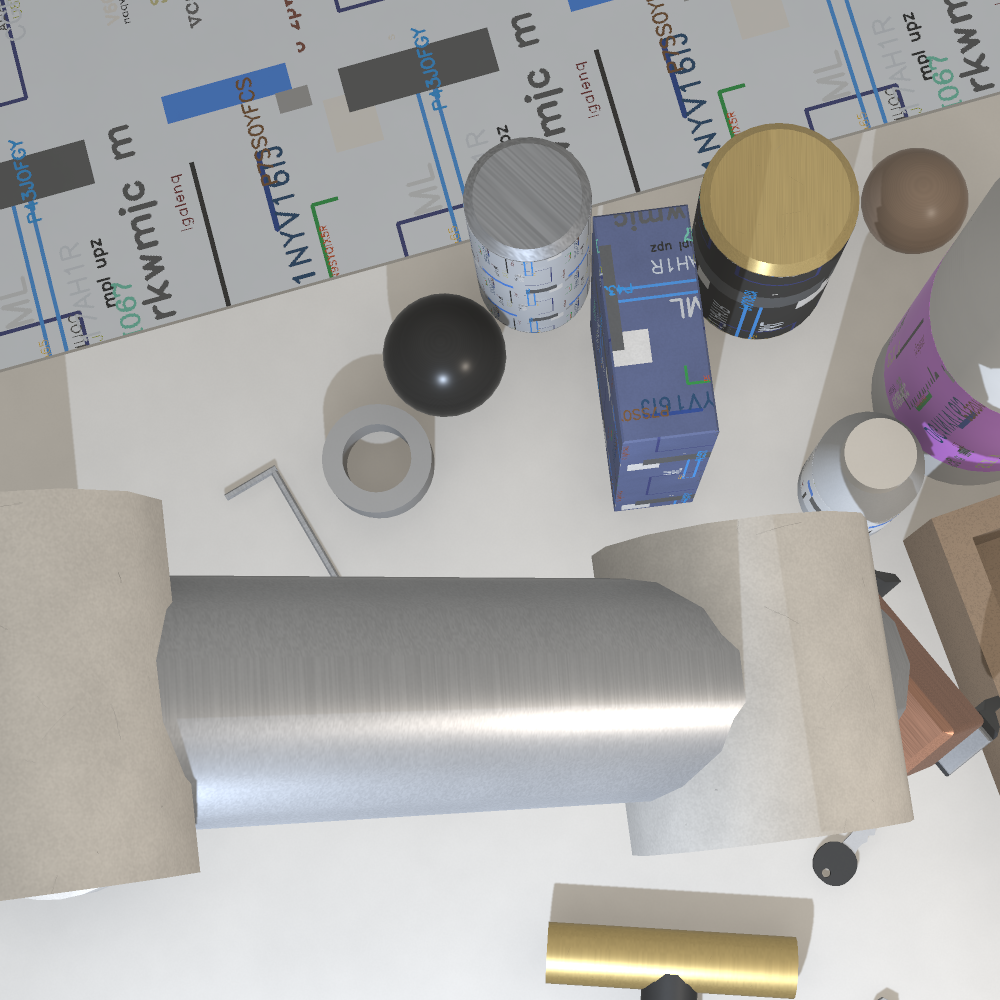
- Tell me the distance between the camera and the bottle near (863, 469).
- 81.5cm
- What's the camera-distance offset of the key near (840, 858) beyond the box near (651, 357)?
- 14.4cm
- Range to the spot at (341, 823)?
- 90.1cm
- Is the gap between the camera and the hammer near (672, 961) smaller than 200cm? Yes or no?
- Yes
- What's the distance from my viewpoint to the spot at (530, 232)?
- 80.1cm
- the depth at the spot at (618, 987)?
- 87.1cm
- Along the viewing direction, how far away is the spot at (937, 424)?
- 82.7cm
